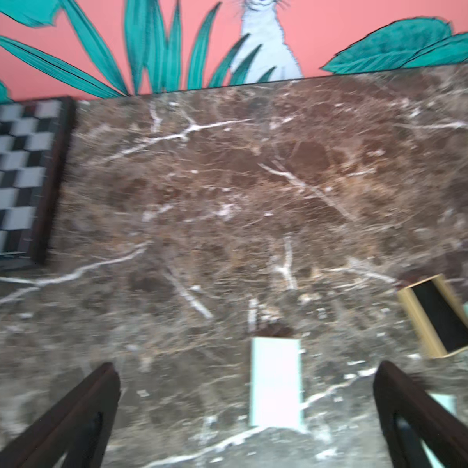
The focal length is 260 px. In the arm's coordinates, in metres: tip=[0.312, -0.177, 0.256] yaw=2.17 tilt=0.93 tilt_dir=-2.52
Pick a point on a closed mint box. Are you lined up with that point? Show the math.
Closed mint box: at (275, 380)
Spot straight below the gripper: (250, 370)
Error right in the image ≈ 0.026 m
Error up in the image ≈ -0.009 m
Image right, in the arm's axes = (cos(yaw), sin(yaw)) = (cos(2.17), sin(2.17)) = (-0.564, 0.826)
Image up, in the arm's axes = (-sin(yaw), cos(yaw)) = (-0.826, -0.564)
Move = error right * image right + error up * image up = 0.026 * (-0.564, 0.826) + (-0.009) * (-0.826, -0.564) = (-0.007, 0.027) m
Goal = tip + move = (0.312, -0.177) + (-0.007, 0.027) = (0.305, -0.150) m
Length of the move = sqrt((-0.007)^2 + 0.027^2) = 0.028 m
Lined up (within 0.02 m)? 0.028 >= 0.02, so no
